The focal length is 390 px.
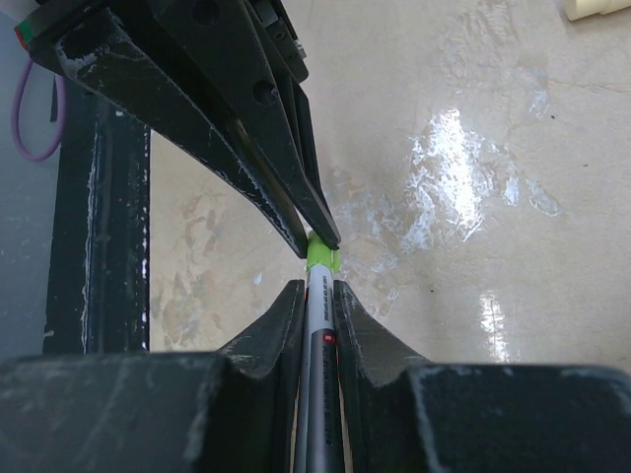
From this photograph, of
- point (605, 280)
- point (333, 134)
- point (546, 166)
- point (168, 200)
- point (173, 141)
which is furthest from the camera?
point (168, 200)

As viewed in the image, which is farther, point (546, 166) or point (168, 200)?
point (168, 200)

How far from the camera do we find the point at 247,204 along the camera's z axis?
1.104 feet

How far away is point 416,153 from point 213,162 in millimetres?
197

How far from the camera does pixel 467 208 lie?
281 mm

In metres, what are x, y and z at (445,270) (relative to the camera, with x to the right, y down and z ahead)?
(0.086, 0.020, 0.276)

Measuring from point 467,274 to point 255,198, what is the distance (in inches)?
6.89

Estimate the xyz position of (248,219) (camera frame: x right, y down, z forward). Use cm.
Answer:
(-6.4, -2.0, 33.3)

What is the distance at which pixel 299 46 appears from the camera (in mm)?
174

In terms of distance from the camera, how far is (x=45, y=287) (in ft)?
1.229

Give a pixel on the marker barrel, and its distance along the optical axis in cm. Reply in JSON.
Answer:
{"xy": [319, 340], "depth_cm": 11.3}

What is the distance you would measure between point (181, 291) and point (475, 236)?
244mm

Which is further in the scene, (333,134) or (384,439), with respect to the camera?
(333,134)

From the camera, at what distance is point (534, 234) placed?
26.3 cm

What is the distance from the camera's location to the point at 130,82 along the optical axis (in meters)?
0.113

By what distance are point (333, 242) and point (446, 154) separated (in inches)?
6.34

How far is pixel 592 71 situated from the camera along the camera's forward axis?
27.7 cm

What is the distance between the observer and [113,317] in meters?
0.346
